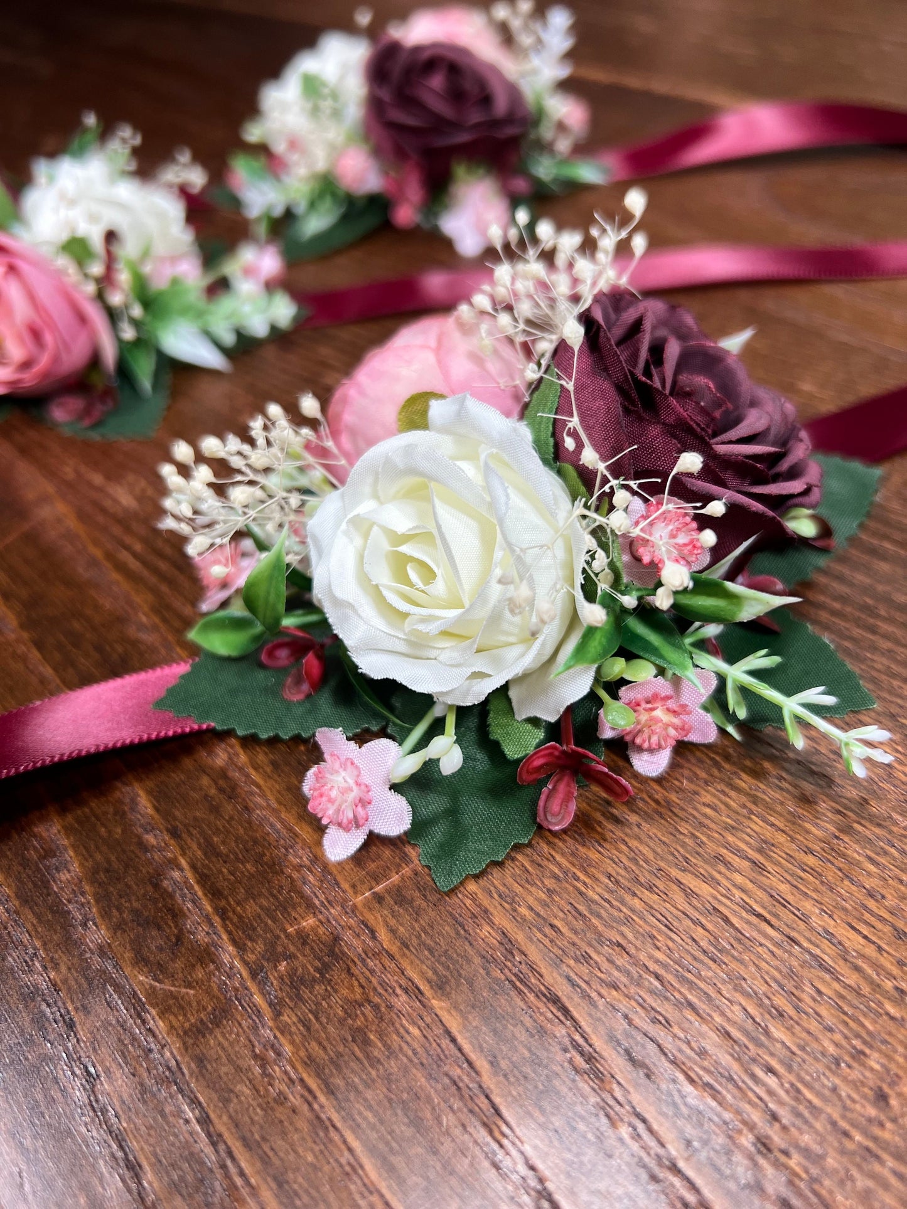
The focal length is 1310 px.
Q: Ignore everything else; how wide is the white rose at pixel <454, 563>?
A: Approximately 4.3 cm.
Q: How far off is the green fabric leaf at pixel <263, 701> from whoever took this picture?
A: Approximately 21.6 cm.
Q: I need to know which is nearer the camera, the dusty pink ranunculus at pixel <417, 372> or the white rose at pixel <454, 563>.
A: The white rose.
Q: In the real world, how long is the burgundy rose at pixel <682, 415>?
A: Approximately 4.2 cm.
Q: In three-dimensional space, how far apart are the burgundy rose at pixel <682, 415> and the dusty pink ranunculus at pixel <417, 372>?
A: Approximately 4.3 cm.
